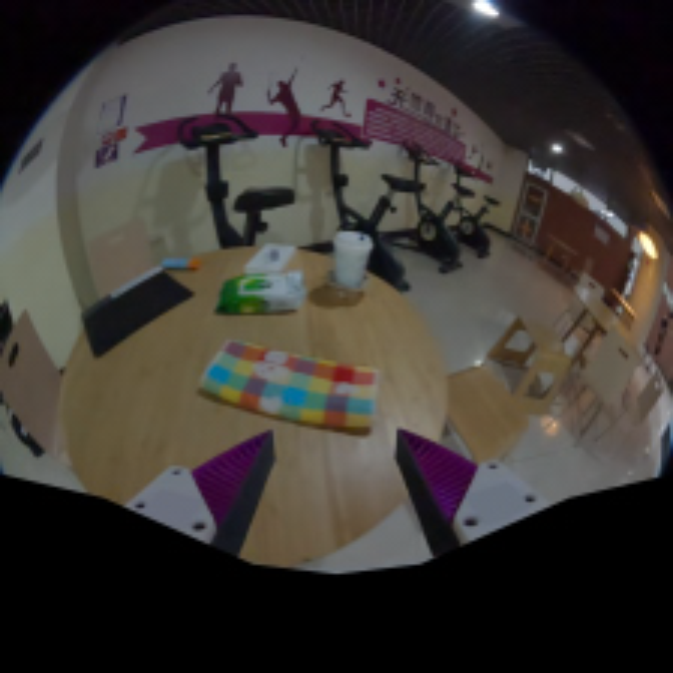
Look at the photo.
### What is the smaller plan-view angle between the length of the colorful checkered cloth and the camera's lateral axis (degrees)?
8

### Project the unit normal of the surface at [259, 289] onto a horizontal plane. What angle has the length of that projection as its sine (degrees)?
4

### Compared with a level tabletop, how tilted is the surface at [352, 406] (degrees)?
7

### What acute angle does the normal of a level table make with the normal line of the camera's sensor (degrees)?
50

